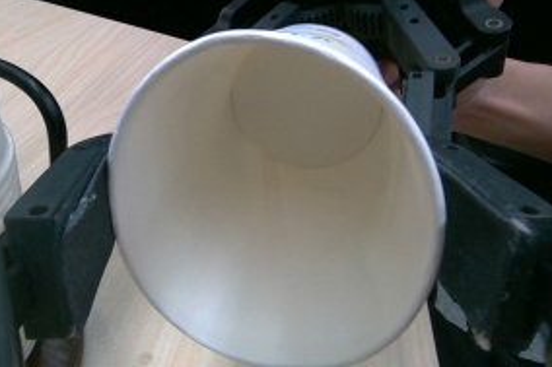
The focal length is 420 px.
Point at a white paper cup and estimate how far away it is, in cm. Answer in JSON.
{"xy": [339, 206], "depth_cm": 10.6}
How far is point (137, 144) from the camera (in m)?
0.084
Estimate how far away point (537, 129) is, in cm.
29.5
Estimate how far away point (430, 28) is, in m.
0.154
